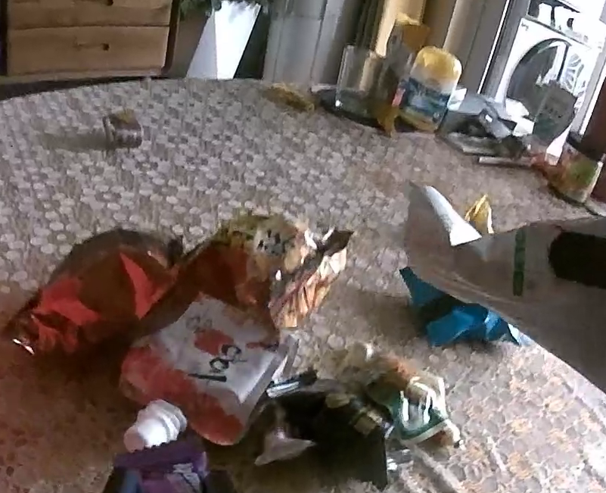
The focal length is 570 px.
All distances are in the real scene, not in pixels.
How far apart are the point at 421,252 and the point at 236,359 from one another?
105 mm

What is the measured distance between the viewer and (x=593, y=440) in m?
0.350

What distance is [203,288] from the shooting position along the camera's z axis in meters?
0.308

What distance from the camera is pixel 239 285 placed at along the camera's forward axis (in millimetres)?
305

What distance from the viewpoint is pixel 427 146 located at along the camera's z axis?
2.364 ft

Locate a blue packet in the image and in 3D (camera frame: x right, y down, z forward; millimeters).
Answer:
(459, 319), at (109, 46, 377)

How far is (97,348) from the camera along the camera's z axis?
295 mm

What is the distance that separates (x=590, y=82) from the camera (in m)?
2.318

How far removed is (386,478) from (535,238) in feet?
0.415

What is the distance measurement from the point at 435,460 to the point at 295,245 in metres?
0.144

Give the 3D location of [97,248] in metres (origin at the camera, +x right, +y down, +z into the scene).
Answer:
(-0.104, -0.001, 0.276)

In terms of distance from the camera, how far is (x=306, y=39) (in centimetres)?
187.3

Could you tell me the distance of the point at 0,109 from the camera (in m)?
0.529

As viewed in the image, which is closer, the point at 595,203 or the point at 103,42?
the point at 595,203

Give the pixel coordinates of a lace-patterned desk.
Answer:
[35,228]

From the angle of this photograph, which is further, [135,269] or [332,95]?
[332,95]

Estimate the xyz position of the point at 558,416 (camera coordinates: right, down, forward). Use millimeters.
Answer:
(187, 108, 359)

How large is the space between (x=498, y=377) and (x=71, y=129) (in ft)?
1.442

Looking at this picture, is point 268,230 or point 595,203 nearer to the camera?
point 268,230
